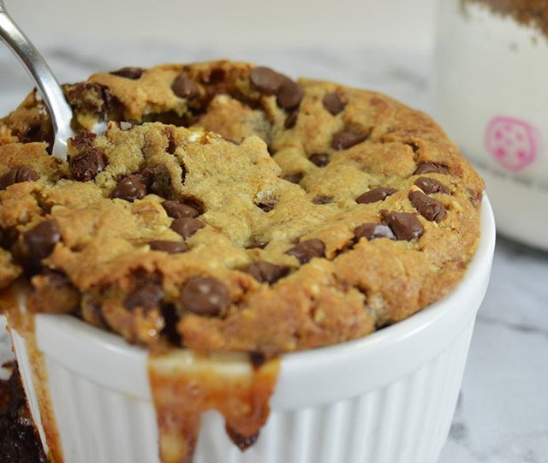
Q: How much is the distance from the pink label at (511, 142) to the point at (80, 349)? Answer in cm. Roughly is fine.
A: It's about 17 cm.
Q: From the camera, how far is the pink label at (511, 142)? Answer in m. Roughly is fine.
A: Close to 0.39 m.
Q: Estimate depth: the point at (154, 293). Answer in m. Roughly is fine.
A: 0.28 m or so.
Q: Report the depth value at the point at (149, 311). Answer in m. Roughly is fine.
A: Depth: 0.27 m.
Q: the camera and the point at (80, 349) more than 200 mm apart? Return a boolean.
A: true
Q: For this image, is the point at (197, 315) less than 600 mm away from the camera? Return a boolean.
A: true
